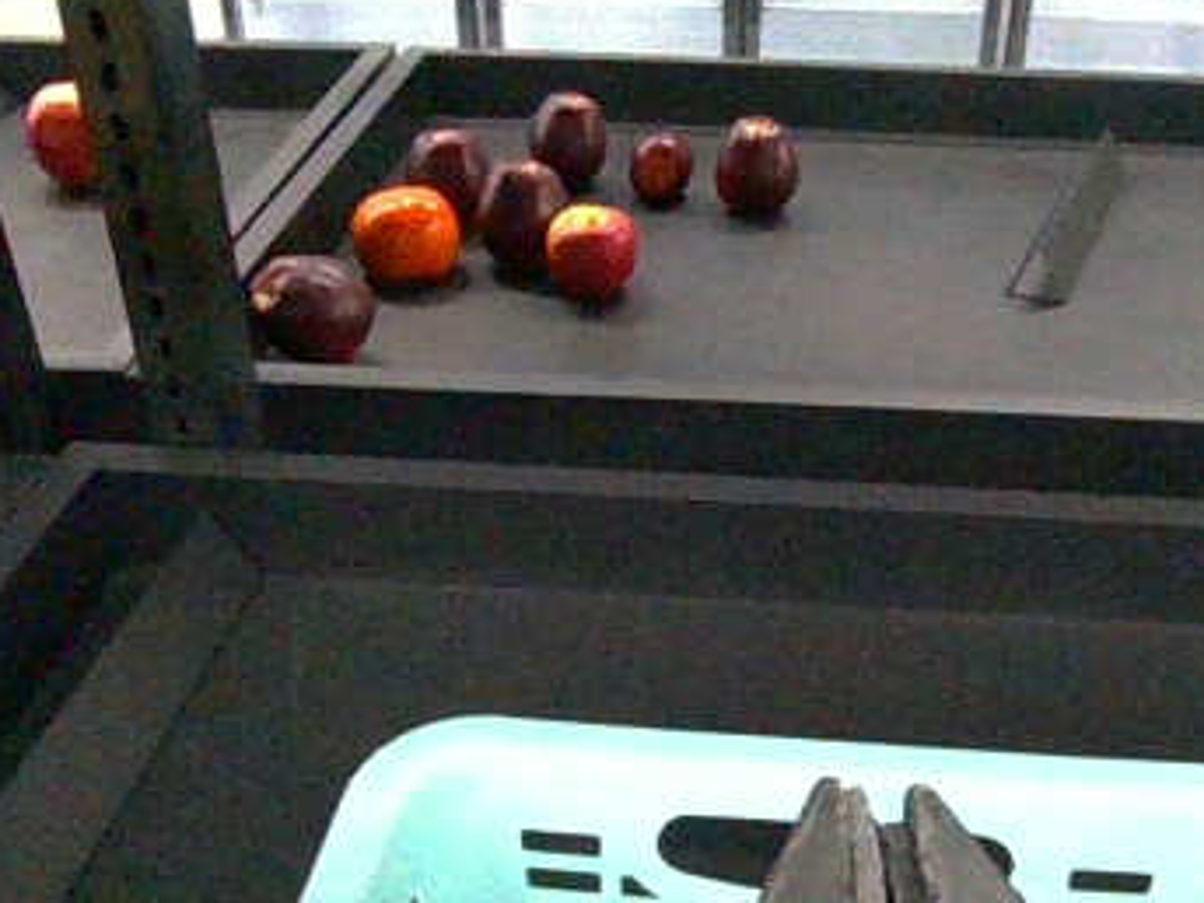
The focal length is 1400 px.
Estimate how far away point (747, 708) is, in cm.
72.4
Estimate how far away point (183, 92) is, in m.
0.698
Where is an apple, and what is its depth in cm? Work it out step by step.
Location: (593, 239)
Opposite edges: (593, 204), (593, 299)
Apparent size = 299 - 204 = 95 px
Actual size ≈ 7.8 cm
Depth = focal length × actual size / apparent size = 1400 × 7.8 / 95 = 114.9 cm
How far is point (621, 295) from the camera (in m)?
1.188
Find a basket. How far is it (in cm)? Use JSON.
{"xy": [509, 859], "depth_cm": 43.2}
